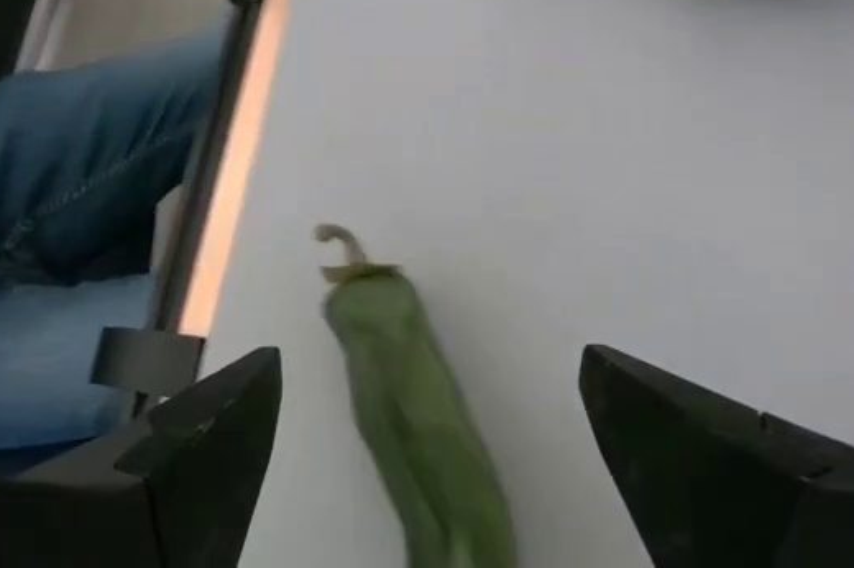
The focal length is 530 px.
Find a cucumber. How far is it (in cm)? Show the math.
Position in the image: (409, 406)
Edges: (355, 418), (456, 382)
Size in pixels = √((456 − 355)² + (418 − 382)²) = 107 px
True size ≈ 3.2 cm
Distance from the camera = focal length × true size / size in pixels = 530 × 3.2 / 107 = 15.9 cm
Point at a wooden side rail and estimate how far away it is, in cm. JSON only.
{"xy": [237, 158], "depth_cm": 23.5}
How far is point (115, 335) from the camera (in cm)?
22.8
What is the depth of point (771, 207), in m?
0.154
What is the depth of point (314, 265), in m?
0.206
